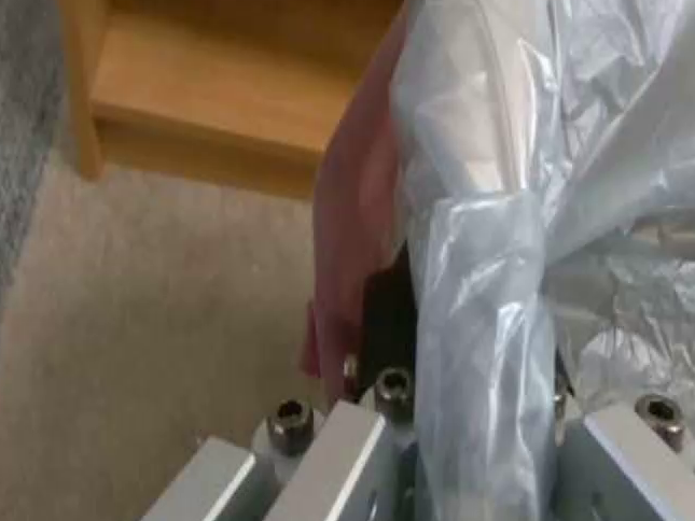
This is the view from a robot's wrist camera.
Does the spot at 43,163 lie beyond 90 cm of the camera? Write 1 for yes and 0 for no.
0
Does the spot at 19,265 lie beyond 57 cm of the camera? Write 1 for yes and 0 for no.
0
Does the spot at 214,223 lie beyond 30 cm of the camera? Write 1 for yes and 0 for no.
1
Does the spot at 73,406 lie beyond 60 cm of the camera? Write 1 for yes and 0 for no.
0
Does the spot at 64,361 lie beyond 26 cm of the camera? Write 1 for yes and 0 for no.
1
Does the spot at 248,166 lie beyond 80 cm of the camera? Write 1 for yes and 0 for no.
0
